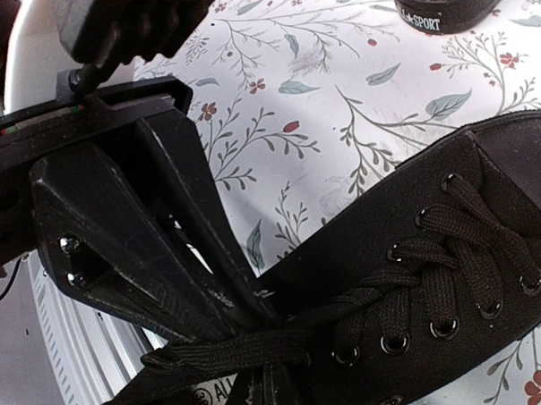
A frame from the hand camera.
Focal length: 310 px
- Suppose two copies of the shoe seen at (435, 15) slid sideways at the same speed in opposite directions. Which way, left or right, is the one that exits the photo last going?
A. left
B. right
- A
- To centre the shoe in a zoomed-in view, which direction should the image itself be dragged, right or left?
A. left
B. right
- A
